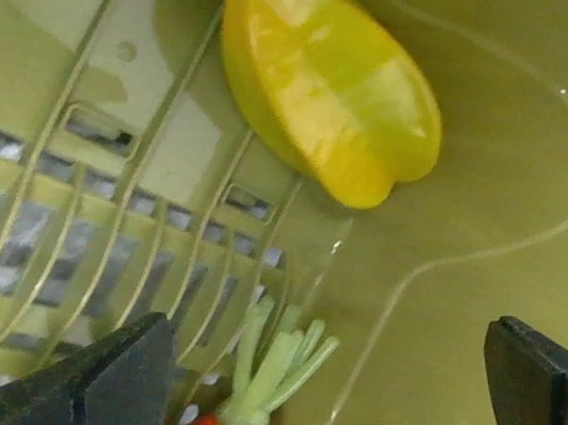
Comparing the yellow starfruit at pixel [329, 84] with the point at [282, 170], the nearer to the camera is the yellow starfruit at pixel [329, 84].
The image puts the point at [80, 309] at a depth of 22 cm.
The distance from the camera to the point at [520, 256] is 22 cm.
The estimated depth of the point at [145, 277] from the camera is 23 cm.
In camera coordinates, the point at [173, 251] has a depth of 24 cm.
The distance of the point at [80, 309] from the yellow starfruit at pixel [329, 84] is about 11 cm.
